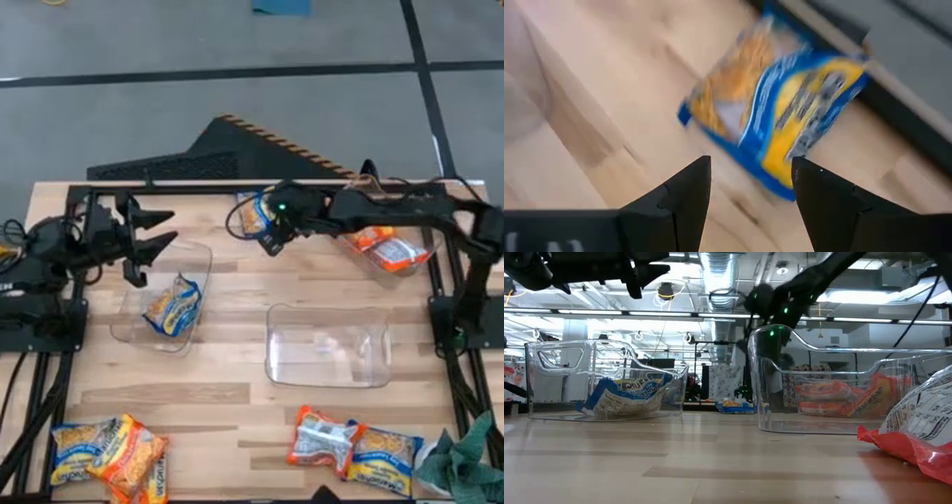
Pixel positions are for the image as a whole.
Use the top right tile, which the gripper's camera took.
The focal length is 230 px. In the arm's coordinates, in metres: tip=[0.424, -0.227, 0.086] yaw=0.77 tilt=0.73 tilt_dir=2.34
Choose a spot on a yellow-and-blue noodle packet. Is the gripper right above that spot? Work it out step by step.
Yellow-and-blue noodle packet: pixel (774, 112)
Spot straight below the gripper: (744, 186)
Gap right in the image ≈ 0.023 m
Gap up in the image ≈ 0.053 m
Image right, in the arm's axes = (cos(yaw), sin(yaw)) = (cos(0.77), sin(0.77)) = (0.718, 0.696)
Image up, in the arm's axes = (-sin(yaw), cos(yaw)) = (-0.696, 0.718)
Move = gap right × image right + gap up × image up = 0.023 × (0.718, 0.696) + 0.053 × (-0.696, 0.718) = (-0.020, 0.054) m
Target = tip + move = (0.424, -0.227) + (-0.020, 0.054) = (0.404, -0.173) m
Length of the move = √((-0.020)² + 0.054²) = 0.058 m
Lined up (within 0.02 m)? 0.058 ≥ 0.02, so no
